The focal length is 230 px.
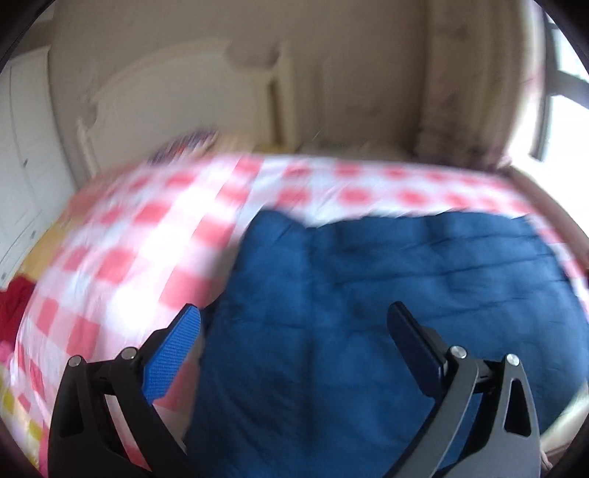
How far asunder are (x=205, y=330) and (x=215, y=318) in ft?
0.15

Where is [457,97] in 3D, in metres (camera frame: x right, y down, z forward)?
(0.695, -0.615, 0.622)

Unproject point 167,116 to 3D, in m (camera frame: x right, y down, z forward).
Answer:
(-0.709, -0.711, 0.991)

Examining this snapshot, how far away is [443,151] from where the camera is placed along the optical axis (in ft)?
2.59

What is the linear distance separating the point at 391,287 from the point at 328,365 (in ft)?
0.29

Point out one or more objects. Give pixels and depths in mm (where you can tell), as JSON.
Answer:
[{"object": "red cloth", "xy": [14, 305]}, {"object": "white headboard", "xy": [177, 95], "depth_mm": 920}, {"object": "large blue quilted jacket", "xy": [387, 294], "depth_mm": 179}, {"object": "curtain", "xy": [471, 84]}]

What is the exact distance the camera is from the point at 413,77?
0.84 meters

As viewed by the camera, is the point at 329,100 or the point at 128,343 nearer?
the point at 128,343

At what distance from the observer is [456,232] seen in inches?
8.61

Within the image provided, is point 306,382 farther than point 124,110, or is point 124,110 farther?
point 124,110

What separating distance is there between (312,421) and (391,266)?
15.2 cm

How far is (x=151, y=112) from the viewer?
3.153ft

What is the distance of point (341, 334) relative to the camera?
159mm

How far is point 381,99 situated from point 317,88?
34.6cm

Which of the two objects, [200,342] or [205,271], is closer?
[200,342]

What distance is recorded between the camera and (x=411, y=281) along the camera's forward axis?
0.18 m

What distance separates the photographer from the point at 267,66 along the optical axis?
85.3 cm

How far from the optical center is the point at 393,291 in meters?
0.18
